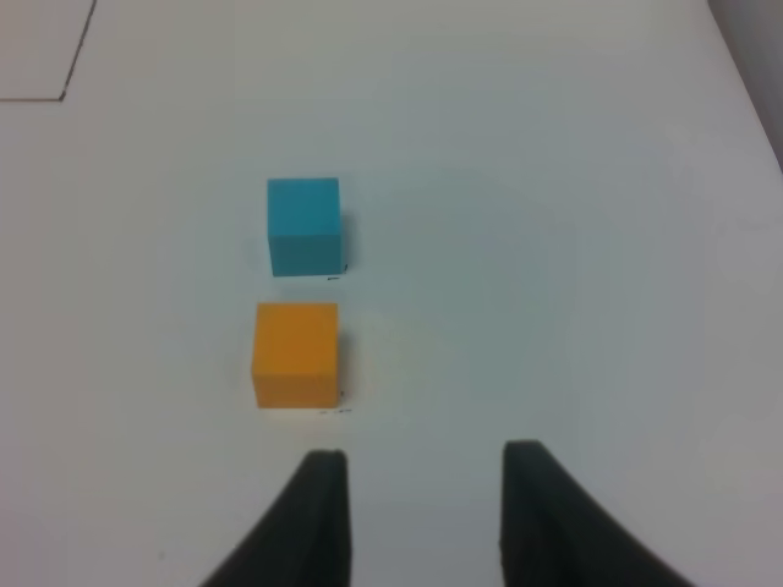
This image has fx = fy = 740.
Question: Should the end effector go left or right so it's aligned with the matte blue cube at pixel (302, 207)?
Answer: Going by the photo, left.

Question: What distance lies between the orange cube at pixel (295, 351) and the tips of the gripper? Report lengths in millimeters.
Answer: Roughly 247mm.

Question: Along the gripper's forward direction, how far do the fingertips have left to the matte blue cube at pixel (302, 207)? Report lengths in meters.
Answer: Estimated 0.303m.

